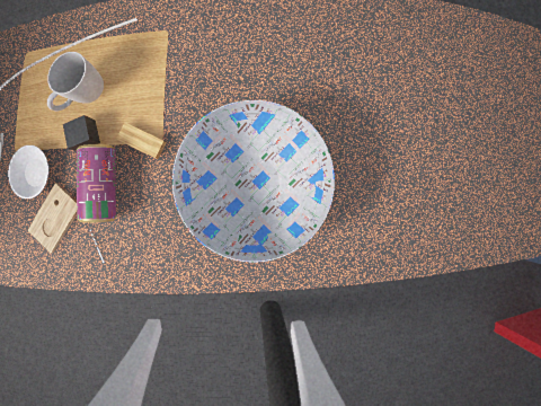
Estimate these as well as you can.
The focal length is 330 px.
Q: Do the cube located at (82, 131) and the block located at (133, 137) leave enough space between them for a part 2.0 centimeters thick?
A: Yes
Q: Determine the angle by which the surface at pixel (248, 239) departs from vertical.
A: 42 deg
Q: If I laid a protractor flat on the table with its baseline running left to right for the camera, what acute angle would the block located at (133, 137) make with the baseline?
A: 26 deg
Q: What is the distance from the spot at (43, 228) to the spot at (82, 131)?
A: 19.9 centimeters
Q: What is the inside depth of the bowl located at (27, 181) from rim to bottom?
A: 2.5 centimeters
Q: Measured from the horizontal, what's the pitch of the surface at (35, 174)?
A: 0 deg
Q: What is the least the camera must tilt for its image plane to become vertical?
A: 86 deg
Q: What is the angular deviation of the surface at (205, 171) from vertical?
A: 51 deg
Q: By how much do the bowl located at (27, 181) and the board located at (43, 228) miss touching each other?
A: 1.5 centimeters
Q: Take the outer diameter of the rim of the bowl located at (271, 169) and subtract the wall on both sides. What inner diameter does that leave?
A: 21.8 centimeters
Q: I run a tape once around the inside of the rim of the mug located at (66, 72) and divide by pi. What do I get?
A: 6.9 centimeters
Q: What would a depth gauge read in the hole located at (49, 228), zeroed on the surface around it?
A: 0.5 centimeters
